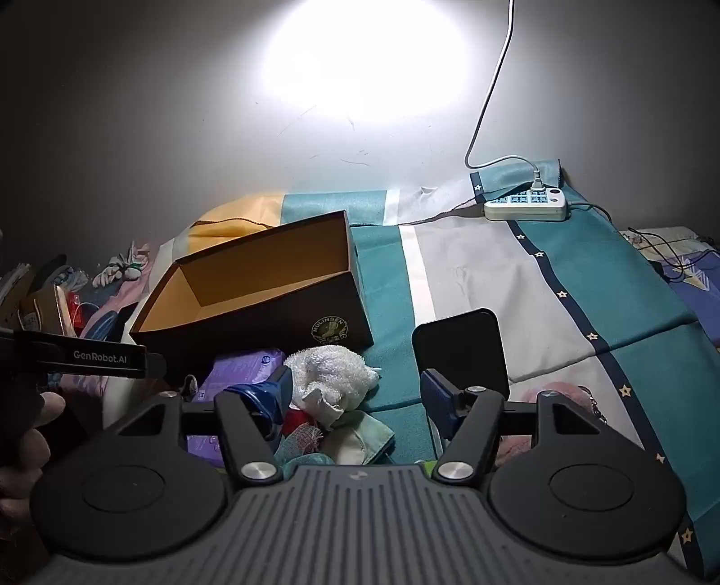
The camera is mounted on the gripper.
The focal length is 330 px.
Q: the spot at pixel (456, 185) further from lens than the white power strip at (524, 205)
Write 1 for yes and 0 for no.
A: 1
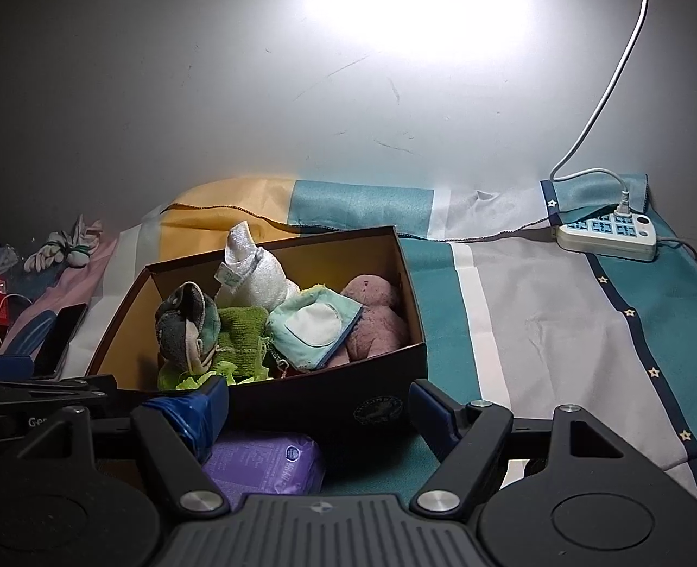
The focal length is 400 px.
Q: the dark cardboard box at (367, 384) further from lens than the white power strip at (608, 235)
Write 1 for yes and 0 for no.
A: 0
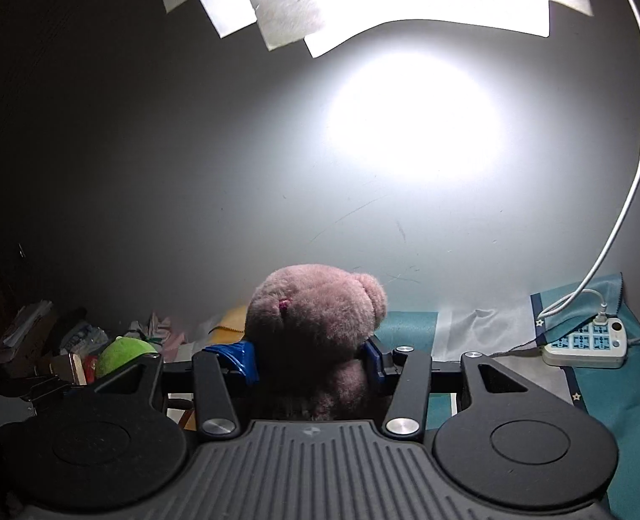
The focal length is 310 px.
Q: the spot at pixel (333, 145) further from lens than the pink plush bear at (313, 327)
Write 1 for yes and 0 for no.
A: 1
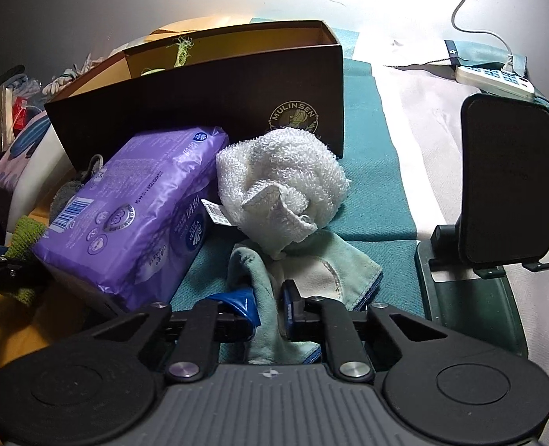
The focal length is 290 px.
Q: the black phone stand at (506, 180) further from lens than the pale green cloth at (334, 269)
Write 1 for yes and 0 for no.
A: 0
